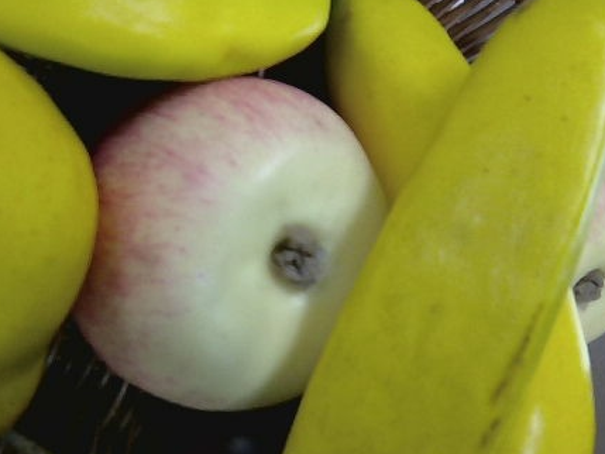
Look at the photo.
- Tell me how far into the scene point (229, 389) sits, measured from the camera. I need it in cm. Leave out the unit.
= 13.5
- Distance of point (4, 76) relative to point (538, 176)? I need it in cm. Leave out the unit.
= 9.6
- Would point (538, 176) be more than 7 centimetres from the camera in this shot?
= yes
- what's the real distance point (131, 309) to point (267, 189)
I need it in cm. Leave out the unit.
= 3.6
